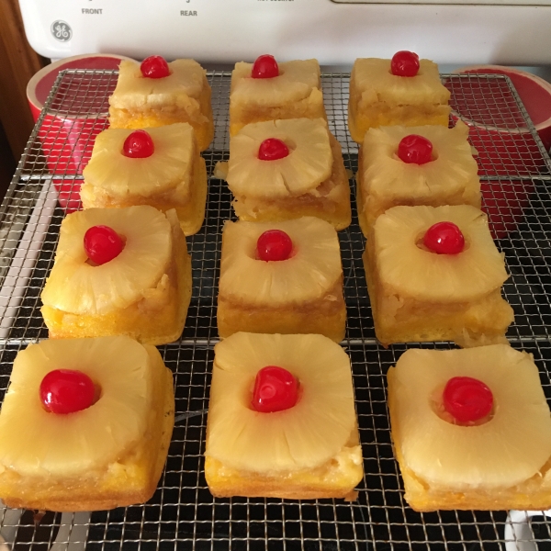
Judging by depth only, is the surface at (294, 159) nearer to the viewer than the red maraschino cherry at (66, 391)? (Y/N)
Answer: N
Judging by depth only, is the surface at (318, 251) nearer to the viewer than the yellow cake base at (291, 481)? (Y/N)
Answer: N
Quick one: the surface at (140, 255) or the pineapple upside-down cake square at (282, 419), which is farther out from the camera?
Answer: The surface at (140, 255)
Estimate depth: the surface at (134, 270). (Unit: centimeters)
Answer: 43.6 cm
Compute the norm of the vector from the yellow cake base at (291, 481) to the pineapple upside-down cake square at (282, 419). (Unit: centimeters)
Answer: 3.0 cm
